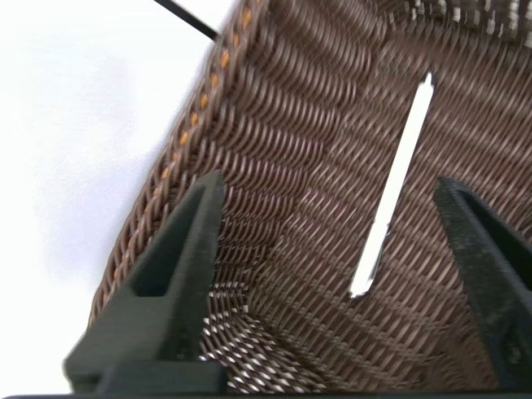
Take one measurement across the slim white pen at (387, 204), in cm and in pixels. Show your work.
True size: about 14.6 cm
Edges: (356, 297), (432, 75)
Apparent size = sqrt((432 - 356)^2 + (297 - 75)^2) = 235 px
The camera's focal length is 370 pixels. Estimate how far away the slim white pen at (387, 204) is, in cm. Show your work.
Depth = focal length * true size / apparent size = 370 * 14.6 / 235 = 23.0 cm
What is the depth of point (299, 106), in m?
0.214
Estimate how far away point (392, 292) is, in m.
0.223
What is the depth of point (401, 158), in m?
0.218
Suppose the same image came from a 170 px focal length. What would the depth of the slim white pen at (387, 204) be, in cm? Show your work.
Depth = focal length * true size / apparent size = 170 * 14.6 / 235 = 10.6 cm
